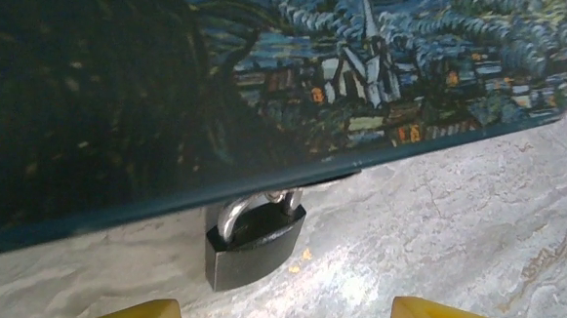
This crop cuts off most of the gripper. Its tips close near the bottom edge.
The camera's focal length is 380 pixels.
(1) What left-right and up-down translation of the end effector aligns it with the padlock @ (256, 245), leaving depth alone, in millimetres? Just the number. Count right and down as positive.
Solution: (-7, -3)
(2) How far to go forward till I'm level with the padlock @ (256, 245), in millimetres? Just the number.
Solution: 25
